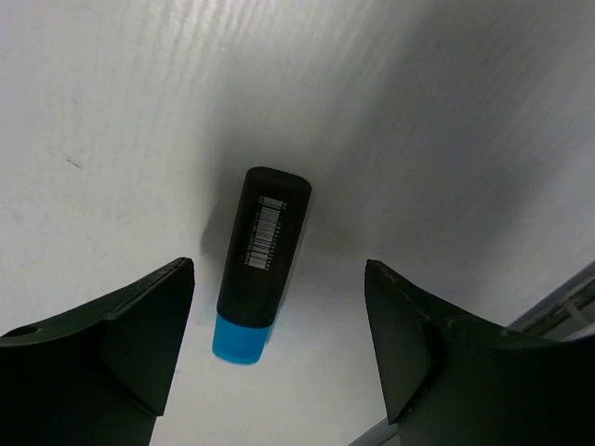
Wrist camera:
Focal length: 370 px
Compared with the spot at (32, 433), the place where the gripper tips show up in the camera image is higher.
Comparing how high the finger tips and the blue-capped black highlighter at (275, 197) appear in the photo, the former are lower.
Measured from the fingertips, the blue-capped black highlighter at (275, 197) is 3.3 centimetres away.
